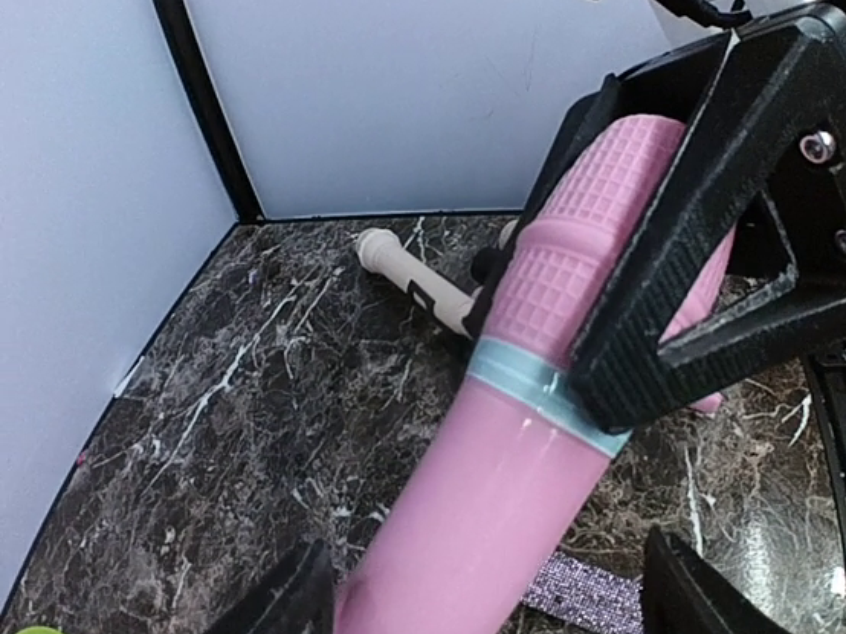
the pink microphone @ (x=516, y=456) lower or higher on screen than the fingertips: higher
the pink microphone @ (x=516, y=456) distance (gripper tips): 1 inch
